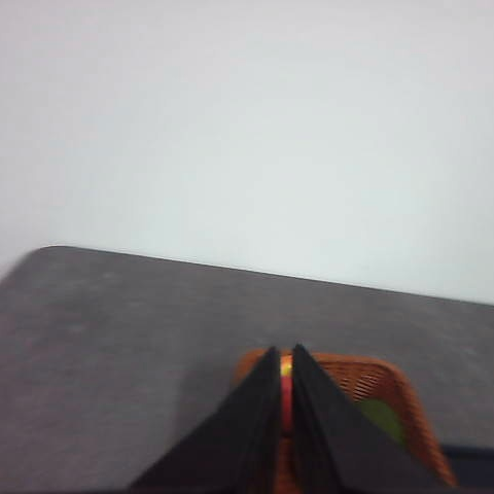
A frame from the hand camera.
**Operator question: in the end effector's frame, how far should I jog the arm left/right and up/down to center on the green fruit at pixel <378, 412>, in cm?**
It's 9.2 cm to the right and 25.1 cm down in the gripper's frame.

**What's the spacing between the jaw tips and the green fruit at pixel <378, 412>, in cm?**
Close to 38.7 cm.

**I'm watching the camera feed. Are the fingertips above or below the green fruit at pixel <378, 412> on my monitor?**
The fingertips appear above the green fruit at pixel <378, 412> in the 2D image.

